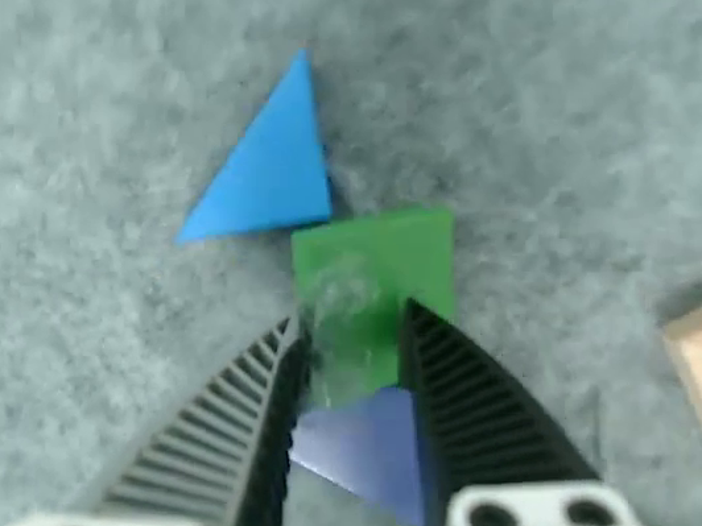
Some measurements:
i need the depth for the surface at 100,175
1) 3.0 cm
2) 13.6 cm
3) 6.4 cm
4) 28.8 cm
2
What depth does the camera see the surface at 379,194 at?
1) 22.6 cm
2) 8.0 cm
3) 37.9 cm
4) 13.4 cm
4
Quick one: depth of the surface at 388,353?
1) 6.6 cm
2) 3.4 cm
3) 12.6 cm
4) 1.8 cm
3
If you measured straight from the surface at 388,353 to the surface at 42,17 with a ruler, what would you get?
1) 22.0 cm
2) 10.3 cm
2
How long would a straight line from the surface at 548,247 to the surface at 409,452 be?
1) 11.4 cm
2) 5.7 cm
2
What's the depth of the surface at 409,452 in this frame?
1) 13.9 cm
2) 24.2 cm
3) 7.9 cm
1
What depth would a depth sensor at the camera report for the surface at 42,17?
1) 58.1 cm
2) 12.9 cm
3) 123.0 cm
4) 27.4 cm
2
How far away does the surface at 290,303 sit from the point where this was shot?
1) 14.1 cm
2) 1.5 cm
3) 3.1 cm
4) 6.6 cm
1
